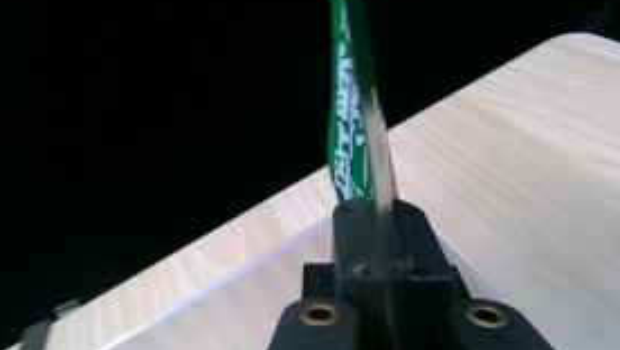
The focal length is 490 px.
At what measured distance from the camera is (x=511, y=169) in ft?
1.075

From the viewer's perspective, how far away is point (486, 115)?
0.381m

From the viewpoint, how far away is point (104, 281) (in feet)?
2.952

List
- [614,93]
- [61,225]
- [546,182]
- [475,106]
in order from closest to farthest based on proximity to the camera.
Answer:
1. [546,182]
2. [614,93]
3. [475,106]
4. [61,225]

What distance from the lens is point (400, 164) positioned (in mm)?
373

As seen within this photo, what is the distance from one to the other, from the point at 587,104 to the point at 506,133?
0.198 feet

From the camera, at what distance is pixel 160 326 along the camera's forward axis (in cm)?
20.6

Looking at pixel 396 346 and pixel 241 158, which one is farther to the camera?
pixel 241 158

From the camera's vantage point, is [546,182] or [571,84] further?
[571,84]

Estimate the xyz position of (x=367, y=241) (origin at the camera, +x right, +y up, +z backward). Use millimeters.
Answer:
(11, -12, -89)

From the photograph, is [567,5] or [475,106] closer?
[475,106]

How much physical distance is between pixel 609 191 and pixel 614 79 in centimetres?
12.0

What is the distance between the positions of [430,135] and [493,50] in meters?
0.745

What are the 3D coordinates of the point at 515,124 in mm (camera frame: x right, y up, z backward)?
(153, 37, -360)

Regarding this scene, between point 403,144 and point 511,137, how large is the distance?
8.1 centimetres

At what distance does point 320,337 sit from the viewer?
0.065m

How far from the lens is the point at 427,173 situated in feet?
1.163

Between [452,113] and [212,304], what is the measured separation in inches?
10.55

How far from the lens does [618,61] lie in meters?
0.374

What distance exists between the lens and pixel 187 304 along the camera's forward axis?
0.207m

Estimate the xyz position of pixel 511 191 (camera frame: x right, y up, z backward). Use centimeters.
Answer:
(13.1, -1.1, -31.3)

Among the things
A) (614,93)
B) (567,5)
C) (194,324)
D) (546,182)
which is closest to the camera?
(194,324)

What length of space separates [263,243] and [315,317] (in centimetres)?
28.9
